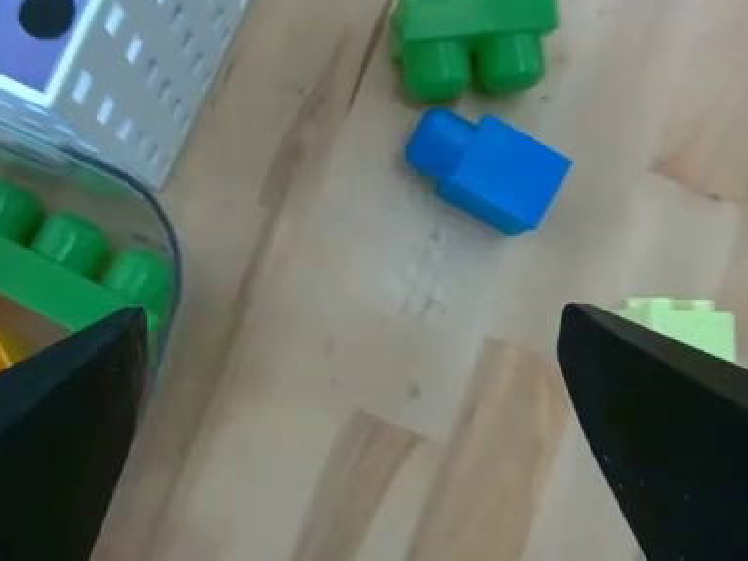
Question: Pulling the blue brick at x=489, y=173 to centre it in the picture: is the trailing edge its left or right side?
Answer: right

Question: If this photo were turned upside down, which would then appear higher in it: the blue brick at x=489, y=173 or the green brick at x=476, y=37?
Answer: the blue brick

Question: Scanning the gripper right-to-left across the camera view, does it line up with the blue brick at x=489, y=173 before or after crossing where it is now?
Answer: before

